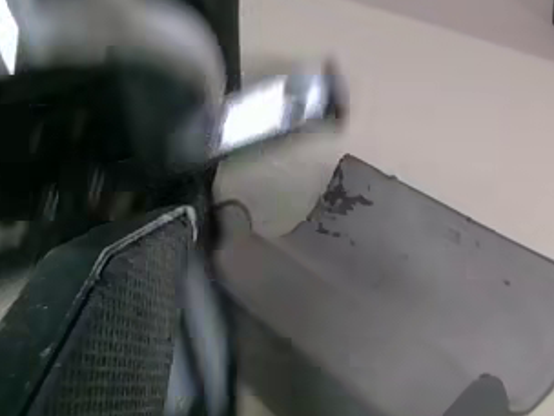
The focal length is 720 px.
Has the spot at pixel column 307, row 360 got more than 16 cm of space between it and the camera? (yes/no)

yes

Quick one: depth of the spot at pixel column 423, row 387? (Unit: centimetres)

The depth is 23.9 cm.

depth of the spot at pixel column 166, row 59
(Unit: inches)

Estimated at 6.6 in.

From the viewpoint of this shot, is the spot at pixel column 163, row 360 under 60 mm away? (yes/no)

no

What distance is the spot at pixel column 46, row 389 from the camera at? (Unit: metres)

0.064 m.

